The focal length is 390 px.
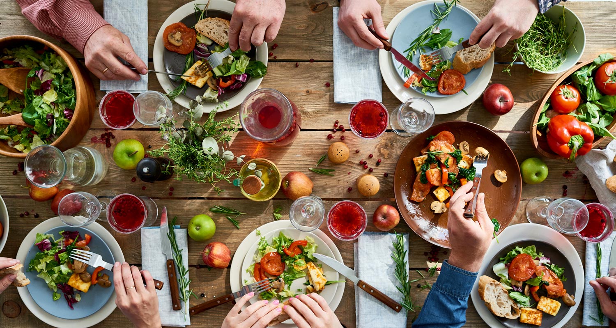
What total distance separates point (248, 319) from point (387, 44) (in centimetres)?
168

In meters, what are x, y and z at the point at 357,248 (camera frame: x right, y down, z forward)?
(0.29, 0.50, 2.28)

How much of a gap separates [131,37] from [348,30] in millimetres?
1255

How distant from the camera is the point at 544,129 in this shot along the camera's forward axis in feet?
7.29

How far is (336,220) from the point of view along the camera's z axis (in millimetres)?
2250

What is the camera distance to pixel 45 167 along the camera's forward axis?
82.3 inches

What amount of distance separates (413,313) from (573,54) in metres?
1.76

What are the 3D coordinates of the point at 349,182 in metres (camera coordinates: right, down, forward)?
(0.25, 0.11, 2.33)

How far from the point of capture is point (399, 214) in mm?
2291

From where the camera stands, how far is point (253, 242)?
2262 millimetres

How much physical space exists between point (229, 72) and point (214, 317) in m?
1.44

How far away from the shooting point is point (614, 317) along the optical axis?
7.16 feet

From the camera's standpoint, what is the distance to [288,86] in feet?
7.55

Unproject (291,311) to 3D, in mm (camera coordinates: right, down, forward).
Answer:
(-88, 798, 2088)

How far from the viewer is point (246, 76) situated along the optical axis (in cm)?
220

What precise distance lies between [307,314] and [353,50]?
1.51m

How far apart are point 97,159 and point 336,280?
1.56 meters

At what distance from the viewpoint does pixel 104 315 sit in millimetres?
2229
